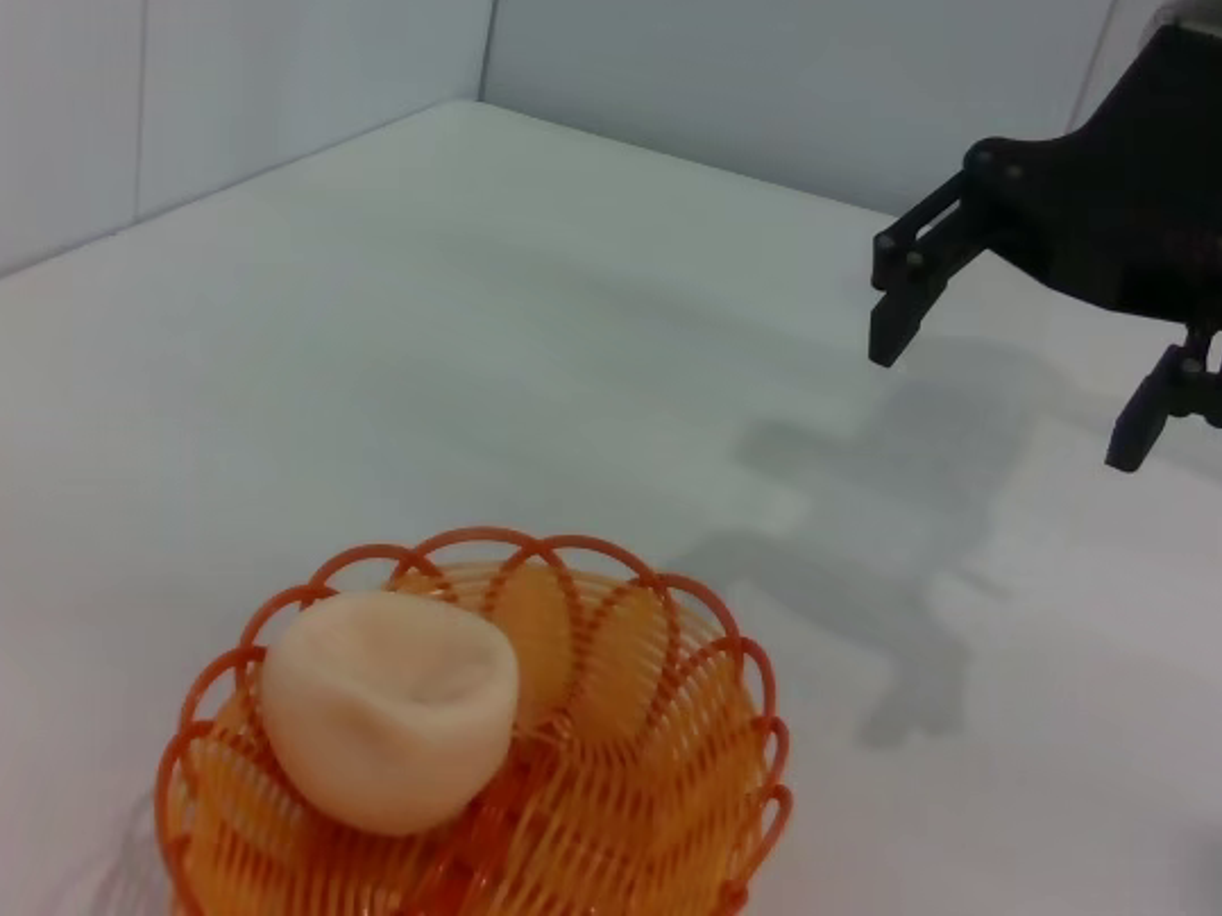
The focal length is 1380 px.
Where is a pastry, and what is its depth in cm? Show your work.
Pixel: (391, 704)
Endpoints: (261, 669), (506, 751)
Apparent size = sqrt((506 - 261)**2 + (751 - 669)**2) = 258 px
True size ~ 6.1 cm
Depth = focal length * true size / apparent size = 1380 * 6.1 / 258 = 32.6 cm
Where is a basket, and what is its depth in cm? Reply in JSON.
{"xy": [690, 783], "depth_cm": 34.2}
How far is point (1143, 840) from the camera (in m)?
0.401
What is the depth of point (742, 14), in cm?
92.9
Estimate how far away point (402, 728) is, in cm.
31.2
